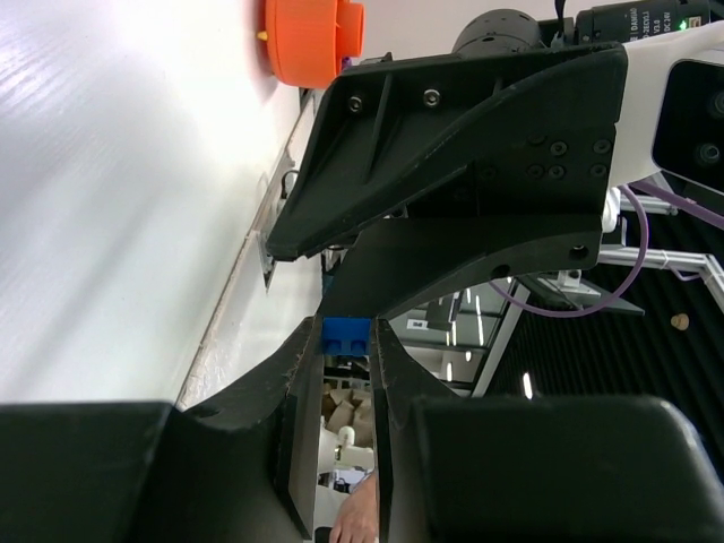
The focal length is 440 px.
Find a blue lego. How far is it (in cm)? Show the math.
Position in the image: (345, 336)
Opposite edges: (346, 318), (346, 355)
Apparent size = 355 − 318 = 37 px
Actual size ≈ 1.2 cm
Depth = focal length × actual size ÷ apparent size = 440 × 1.2 ÷ 37 = 14.3 cm
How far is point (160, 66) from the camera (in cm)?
32.3
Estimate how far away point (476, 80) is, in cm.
15.1
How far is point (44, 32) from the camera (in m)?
0.217
